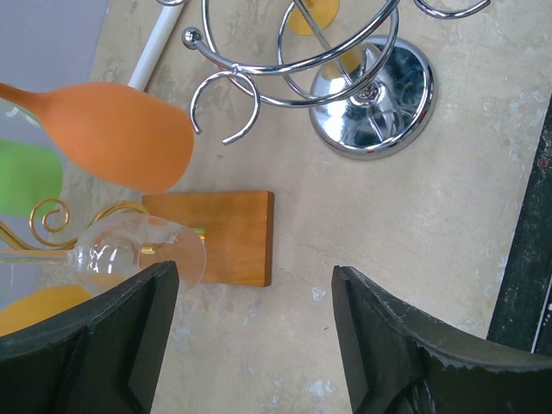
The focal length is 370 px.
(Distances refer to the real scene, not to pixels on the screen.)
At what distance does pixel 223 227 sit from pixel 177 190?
11.5cm

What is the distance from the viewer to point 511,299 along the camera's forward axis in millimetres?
366

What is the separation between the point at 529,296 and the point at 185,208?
16.30 inches

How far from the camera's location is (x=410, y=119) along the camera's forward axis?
0.408 m

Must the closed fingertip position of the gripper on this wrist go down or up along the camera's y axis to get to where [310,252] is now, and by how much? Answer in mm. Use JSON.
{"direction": "down", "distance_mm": 30}

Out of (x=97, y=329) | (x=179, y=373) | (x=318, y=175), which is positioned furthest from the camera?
(x=179, y=373)

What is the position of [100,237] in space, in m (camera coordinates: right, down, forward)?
(-0.117, 0.020, 0.245)

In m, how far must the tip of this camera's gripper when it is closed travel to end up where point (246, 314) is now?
0.354

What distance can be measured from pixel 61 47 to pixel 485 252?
0.703 m

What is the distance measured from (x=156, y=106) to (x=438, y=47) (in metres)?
0.322

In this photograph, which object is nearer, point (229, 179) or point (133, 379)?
point (133, 379)

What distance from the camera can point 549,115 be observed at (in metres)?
0.373

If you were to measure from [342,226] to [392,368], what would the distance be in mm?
367

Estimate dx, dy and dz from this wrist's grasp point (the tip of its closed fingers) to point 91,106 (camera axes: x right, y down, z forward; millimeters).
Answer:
(-120, -95, 109)

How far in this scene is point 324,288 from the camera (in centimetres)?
44.3

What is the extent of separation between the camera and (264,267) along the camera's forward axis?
45.7 centimetres

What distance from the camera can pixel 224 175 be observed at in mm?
521

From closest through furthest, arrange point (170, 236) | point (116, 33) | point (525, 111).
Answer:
point (170, 236) → point (525, 111) → point (116, 33)

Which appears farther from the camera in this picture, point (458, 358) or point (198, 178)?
point (198, 178)

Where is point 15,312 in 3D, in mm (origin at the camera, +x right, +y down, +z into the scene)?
(-164, 67, 230)

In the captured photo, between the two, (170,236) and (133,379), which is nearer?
(133,379)

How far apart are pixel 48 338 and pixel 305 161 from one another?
16.30 inches

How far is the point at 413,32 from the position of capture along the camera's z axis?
43.4 cm

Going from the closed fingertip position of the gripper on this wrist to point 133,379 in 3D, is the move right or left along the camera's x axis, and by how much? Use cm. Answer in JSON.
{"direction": "left", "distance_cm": 3.1}

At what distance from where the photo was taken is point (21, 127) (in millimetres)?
599

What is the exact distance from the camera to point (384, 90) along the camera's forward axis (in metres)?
0.421

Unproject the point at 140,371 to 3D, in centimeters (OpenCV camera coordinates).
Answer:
(-4.0, 4.9, 10.9)
